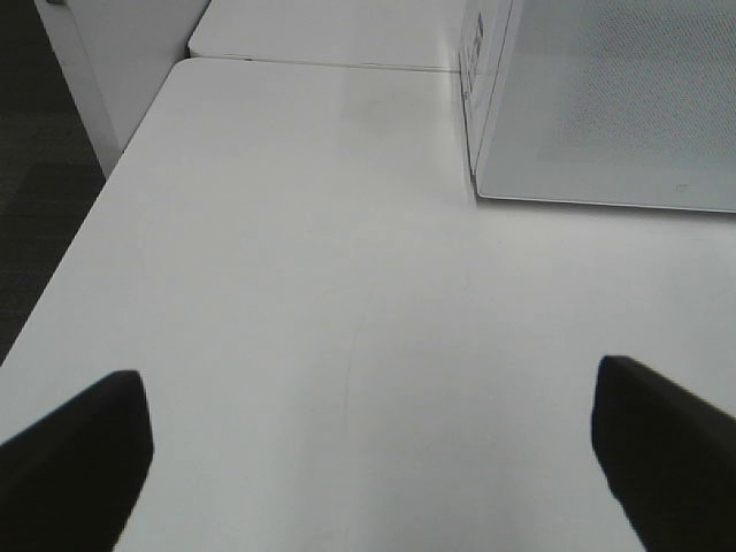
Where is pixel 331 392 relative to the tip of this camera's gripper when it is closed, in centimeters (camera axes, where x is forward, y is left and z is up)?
(27.6, 2.4, -6.7)

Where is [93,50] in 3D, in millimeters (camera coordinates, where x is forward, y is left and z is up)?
(517, 245, 182)

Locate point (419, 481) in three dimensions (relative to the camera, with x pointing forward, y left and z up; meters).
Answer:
(0.357, -0.033, -0.144)

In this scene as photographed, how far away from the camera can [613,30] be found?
15.86 inches

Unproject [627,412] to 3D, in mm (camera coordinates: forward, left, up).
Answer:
(107, -49, -30)

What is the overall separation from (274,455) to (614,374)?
296 mm

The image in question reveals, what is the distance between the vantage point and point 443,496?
13.82 inches

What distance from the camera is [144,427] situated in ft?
0.388

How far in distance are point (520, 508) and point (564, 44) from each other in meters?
0.313

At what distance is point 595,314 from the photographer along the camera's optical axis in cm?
45.2

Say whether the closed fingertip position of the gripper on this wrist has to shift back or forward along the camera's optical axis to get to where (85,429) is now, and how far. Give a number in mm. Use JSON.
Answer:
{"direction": "back", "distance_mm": 25}

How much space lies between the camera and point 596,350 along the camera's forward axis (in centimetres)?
42.9

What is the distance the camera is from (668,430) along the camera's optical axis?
0.094 metres

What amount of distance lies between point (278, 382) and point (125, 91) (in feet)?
1.190

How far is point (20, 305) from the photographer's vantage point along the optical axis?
1.387 m

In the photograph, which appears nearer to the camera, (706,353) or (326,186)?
(706,353)

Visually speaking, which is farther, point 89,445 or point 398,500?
point 398,500

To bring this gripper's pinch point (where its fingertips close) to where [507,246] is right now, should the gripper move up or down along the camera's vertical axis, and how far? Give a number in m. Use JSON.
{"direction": "up", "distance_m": 0.036}

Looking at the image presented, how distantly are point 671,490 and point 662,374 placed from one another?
0.365 m

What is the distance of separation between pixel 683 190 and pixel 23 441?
0.538m

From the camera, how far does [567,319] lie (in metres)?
0.449

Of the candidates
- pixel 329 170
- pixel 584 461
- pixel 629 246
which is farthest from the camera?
pixel 329 170

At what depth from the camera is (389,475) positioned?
359mm

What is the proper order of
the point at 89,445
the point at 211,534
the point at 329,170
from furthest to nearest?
the point at 329,170, the point at 211,534, the point at 89,445

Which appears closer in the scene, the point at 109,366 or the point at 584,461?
the point at 584,461

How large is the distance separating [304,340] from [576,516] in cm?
21.3

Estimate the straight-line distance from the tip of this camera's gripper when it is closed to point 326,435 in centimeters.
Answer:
27.1
